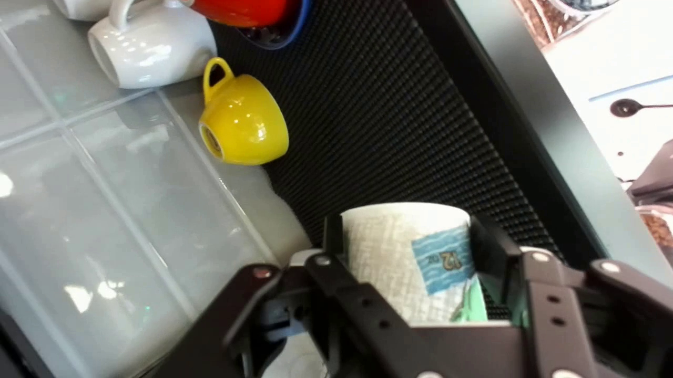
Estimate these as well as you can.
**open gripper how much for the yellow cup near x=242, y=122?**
About 74 mm.

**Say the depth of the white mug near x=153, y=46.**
About 379 mm.

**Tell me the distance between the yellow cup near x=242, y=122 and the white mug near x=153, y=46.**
About 119 mm.

